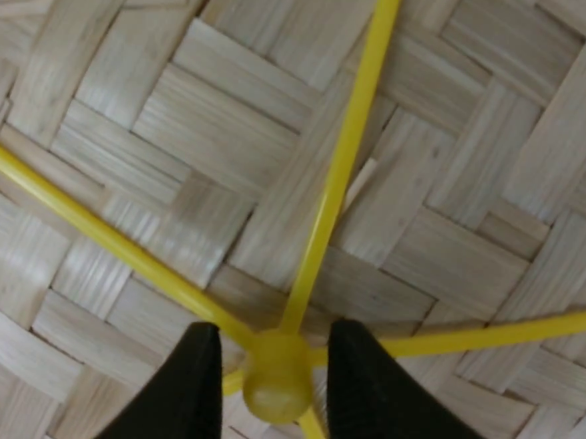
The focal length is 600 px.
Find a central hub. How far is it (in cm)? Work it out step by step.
Position in the image: (278, 371)
Opposite edges: (244, 376), (311, 376)
Span in the image = 311 − 244 = 67 px
Real span ≈ 1.4 cm
Distance = focal length × real span / span in the image = 600 × 1.4 / 67 = 12.5 cm
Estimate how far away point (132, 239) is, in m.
0.128
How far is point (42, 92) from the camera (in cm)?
12.1
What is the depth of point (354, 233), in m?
0.128
